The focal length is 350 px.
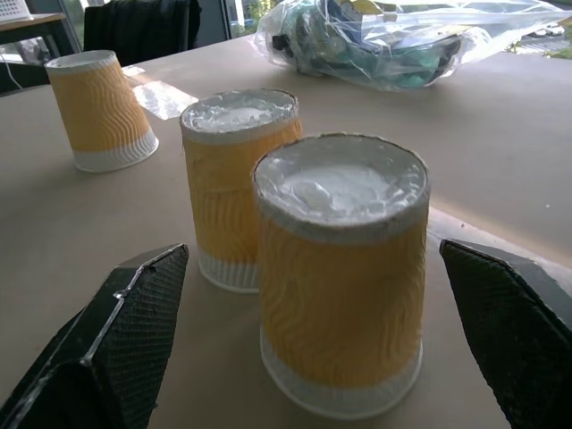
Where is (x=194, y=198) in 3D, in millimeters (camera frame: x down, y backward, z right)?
(-8, -168, -41)

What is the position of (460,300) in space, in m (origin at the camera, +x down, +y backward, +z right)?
(0.022, -0.093, 0.047)

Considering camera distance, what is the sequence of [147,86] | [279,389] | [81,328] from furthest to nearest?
[147,86] > [279,389] > [81,328]

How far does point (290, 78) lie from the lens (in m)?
0.470

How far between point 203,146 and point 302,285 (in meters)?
0.076

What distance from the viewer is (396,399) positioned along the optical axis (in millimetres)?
129

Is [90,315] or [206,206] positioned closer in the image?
[90,315]

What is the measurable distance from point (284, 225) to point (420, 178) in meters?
0.042

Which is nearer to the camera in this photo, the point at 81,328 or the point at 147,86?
the point at 81,328

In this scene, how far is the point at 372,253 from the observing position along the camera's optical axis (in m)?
0.093

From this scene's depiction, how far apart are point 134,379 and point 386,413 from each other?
0.320 ft

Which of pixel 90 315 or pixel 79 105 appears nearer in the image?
pixel 90 315

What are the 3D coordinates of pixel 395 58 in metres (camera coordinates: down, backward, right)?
(-0.159, -0.357, 0.115)

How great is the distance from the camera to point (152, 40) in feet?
2.869

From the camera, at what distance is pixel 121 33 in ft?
2.954

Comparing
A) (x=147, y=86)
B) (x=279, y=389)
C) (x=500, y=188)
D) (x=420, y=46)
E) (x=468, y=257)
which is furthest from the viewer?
(x=147, y=86)

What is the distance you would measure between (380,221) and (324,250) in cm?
1.6

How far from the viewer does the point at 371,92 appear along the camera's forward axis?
15.74 inches

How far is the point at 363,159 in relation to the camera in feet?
0.379

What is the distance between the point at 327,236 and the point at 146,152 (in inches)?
10.45

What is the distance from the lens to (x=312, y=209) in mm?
96

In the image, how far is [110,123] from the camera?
0.934 ft

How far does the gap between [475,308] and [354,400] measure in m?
0.062
